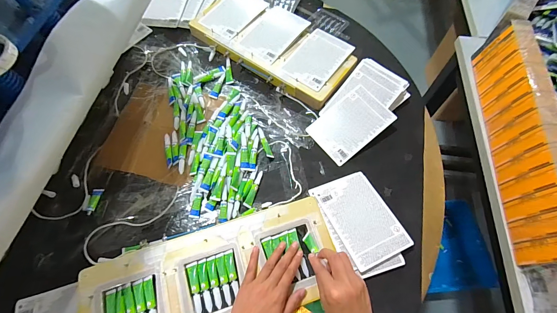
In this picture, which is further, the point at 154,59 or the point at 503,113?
the point at 154,59

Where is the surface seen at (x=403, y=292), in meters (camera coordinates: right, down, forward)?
(0.224, 0.245, 0.492)

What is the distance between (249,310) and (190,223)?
20.5 cm

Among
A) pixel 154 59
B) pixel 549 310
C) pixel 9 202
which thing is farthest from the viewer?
pixel 154 59

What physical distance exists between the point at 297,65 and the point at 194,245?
459 mm

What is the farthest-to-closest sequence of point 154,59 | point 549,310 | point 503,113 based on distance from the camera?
point 154,59, point 503,113, point 549,310

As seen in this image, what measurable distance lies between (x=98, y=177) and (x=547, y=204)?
2.731ft

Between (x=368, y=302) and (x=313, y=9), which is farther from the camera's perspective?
(x=313, y=9)

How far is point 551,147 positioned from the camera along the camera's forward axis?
476 millimetres

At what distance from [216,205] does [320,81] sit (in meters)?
0.36

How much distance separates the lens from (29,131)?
0.43 m

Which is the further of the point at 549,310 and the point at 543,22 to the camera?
the point at 543,22

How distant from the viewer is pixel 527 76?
549 mm

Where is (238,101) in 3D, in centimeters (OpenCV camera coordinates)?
(-9.4, -13.0, 64.6)

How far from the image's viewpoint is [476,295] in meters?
1.16

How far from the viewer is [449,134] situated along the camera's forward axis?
145.0cm

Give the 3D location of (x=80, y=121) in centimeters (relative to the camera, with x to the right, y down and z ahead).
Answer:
(-35.5, -6.2, 49.1)

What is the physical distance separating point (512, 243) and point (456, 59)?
51.2 cm

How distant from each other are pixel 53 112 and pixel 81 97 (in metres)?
0.05

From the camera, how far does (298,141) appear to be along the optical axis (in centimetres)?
61.5

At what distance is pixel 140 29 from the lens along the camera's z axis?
755mm

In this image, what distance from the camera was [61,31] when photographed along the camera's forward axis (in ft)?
1.48

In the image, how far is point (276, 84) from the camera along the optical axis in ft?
2.17
